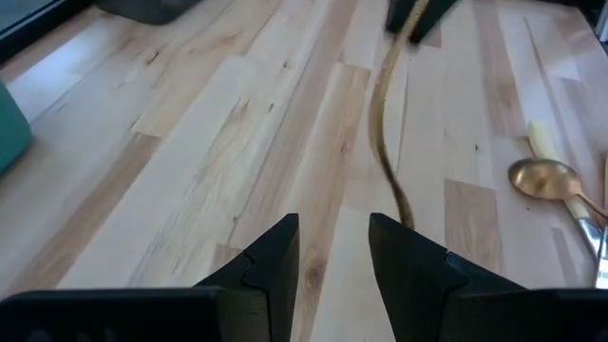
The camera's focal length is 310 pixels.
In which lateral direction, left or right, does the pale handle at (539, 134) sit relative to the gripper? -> Right
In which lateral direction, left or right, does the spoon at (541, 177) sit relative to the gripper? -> Right
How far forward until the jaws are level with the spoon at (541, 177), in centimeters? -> About 15.9 cm
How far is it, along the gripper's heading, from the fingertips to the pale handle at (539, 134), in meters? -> About 0.220 m
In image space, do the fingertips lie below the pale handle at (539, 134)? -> Yes
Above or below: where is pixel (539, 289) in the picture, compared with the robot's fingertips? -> Below
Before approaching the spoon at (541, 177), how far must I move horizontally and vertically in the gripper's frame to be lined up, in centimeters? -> Right by 19.9 cm, down by 4.0 cm
